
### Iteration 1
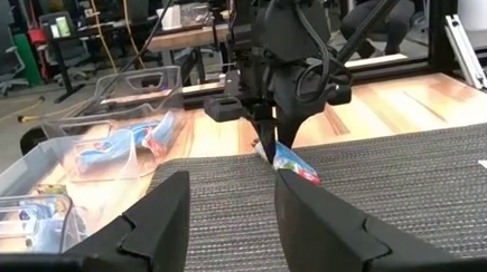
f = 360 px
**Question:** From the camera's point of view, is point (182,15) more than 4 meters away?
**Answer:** no

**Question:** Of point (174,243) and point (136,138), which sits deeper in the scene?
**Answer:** Point (136,138) is farther.

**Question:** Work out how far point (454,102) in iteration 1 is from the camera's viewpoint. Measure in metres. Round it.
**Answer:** Point (454,102) in iteration 1 sits about 0.60 meters away.


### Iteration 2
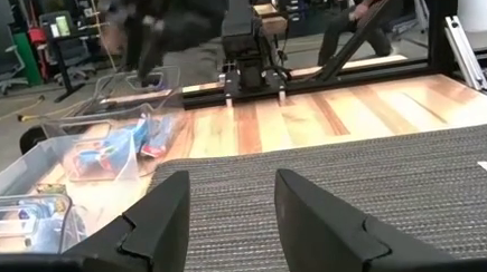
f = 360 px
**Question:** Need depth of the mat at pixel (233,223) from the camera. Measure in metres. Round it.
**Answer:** About 0.39 meters from the camera.

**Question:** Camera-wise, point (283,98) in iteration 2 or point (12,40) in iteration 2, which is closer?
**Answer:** Closer: point (283,98) in iteration 2

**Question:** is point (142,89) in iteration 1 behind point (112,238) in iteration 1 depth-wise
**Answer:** yes

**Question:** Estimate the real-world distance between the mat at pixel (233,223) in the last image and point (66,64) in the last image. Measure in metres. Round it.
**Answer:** approx 3.64 meters

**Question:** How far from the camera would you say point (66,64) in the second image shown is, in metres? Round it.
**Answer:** It's about 3.46 meters away.

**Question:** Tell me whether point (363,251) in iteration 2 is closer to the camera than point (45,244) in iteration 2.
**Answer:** yes

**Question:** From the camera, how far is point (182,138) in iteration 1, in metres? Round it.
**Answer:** Maybe 0.61 meters.

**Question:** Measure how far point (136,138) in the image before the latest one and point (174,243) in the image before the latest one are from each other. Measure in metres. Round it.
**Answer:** Roughly 0.49 meters.

